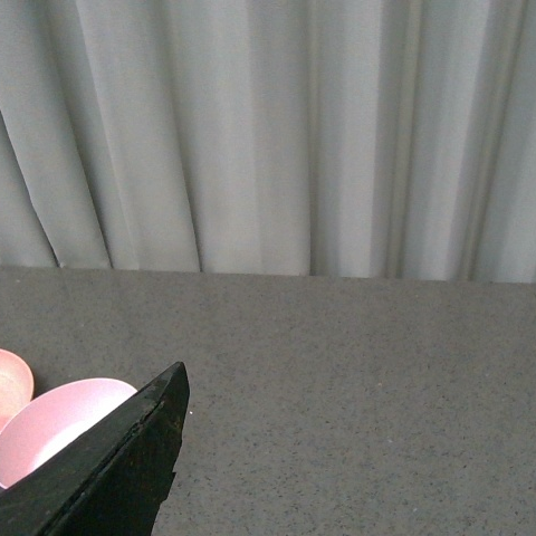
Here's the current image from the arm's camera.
How do I reposition the tool tip sideways and up or down so it's aimed at the bowl @ (51, 429) in centimetres?
left by 26.7 cm / down by 26.6 cm

how far ahead of the gripper tips is the bowl @ (51, 429) along its axis
Measure in centimetres.
20.9 cm

